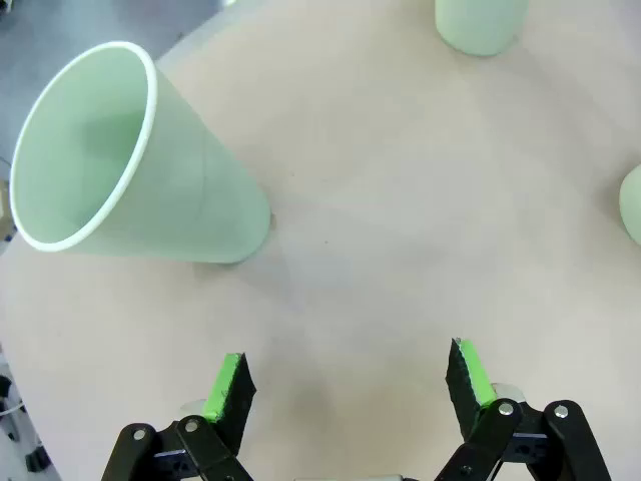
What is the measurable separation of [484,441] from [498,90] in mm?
262

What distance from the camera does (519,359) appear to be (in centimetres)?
21.9

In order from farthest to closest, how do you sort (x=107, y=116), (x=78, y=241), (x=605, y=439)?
1. (x=605, y=439)
2. (x=107, y=116)
3. (x=78, y=241)

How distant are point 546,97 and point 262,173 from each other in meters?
0.239

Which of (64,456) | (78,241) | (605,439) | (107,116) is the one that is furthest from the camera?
(64,456)

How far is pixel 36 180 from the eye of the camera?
0.130 m

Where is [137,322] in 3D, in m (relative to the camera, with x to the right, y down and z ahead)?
(-0.154, 0.063, 0.272)

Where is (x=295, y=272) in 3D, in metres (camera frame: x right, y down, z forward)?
(-0.019, 0.018, 0.255)

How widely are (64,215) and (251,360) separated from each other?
0.162 meters

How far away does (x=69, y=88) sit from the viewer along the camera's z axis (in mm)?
128

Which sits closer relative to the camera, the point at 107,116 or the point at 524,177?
the point at 107,116

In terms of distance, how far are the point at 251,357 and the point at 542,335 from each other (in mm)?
209

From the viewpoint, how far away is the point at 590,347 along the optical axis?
0.687 ft

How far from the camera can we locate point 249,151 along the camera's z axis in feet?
0.902

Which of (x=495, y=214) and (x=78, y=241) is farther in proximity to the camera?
(x=495, y=214)

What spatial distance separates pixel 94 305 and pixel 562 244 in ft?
1.276

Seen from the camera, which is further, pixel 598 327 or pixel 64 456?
pixel 64 456

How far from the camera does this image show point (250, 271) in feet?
0.855

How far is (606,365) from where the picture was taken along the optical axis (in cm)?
20.4

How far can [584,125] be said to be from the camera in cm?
23.1

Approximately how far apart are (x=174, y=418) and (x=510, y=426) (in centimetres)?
26.1

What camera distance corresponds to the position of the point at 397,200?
25.0 cm

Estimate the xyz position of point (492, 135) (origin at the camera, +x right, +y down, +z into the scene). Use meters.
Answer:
(0.127, -0.083, 0.244)
